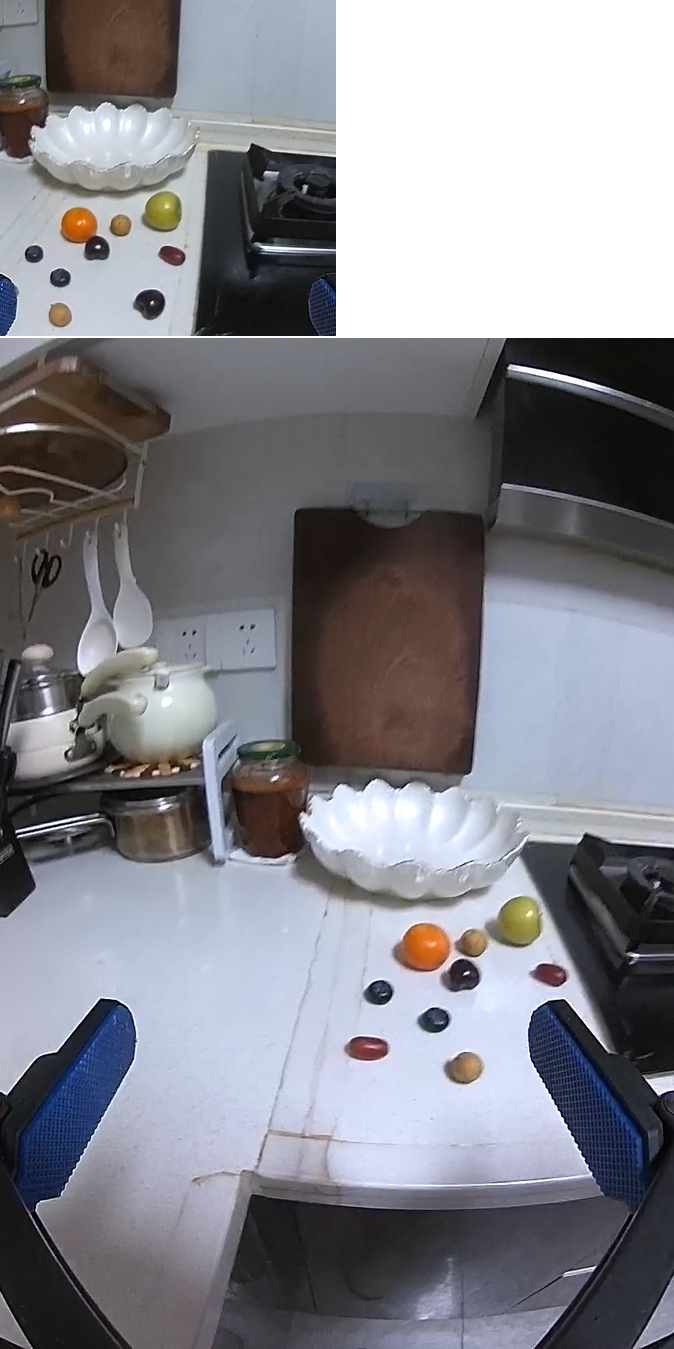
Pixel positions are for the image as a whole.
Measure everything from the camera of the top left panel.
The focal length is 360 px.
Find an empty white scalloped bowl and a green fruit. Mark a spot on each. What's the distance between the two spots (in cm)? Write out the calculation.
Empty white scalloped bowl: at (114, 147), depth ≈ 67.9 cm
Green fruit: at (162, 211), depth ≈ 44.1 cm
Gap in the image plane ≈ 12.9 cm
Depth gap = 67.9 - 44.1 = 23.8 cm
Distance = √(gap in the image plane² + depth gap²) = √(12.9² + 23.8²) = 27.1 cm
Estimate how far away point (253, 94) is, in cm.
69.0
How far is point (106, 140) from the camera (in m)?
0.691
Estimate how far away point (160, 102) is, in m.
0.722
